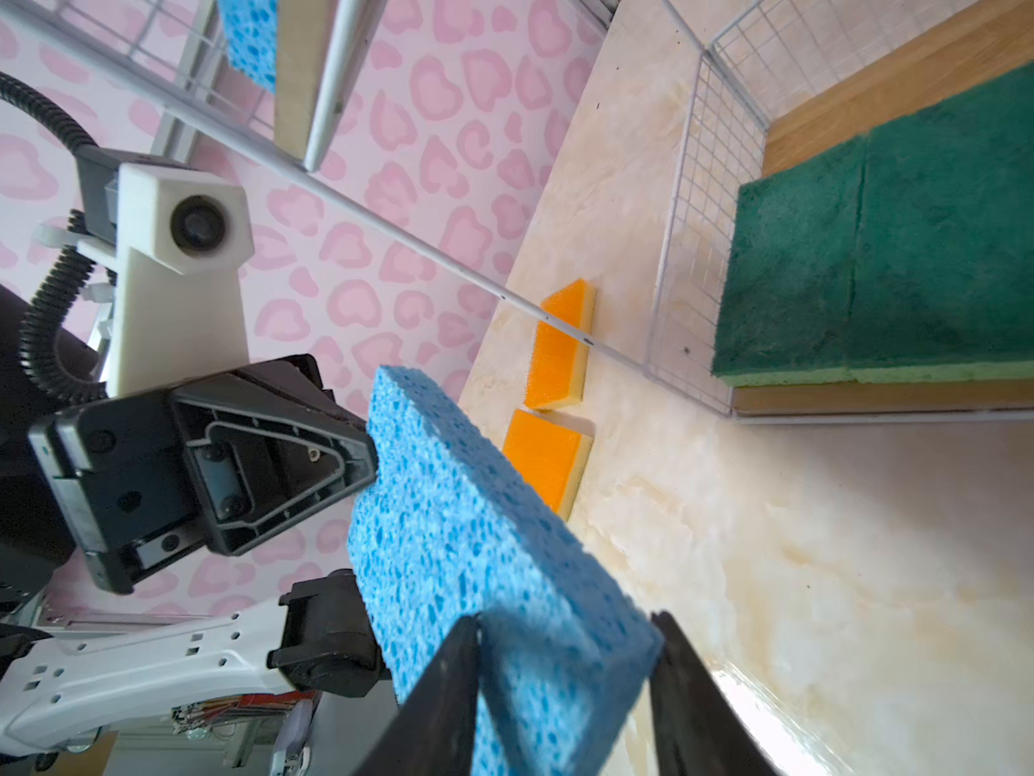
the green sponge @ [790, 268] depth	224 mm
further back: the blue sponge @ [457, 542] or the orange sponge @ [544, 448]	the orange sponge
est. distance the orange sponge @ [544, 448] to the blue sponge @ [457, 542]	284 mm
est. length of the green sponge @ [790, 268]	116 mm
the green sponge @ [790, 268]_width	67 mm
